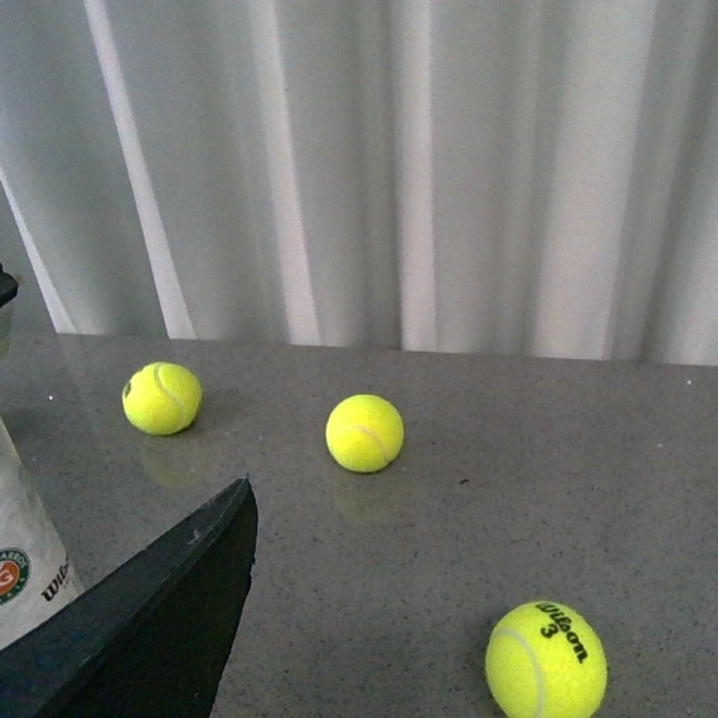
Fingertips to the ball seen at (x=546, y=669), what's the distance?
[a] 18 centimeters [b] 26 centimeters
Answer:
b
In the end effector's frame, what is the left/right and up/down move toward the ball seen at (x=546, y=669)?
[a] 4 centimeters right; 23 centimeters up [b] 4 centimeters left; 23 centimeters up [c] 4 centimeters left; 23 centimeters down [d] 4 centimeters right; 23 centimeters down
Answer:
d
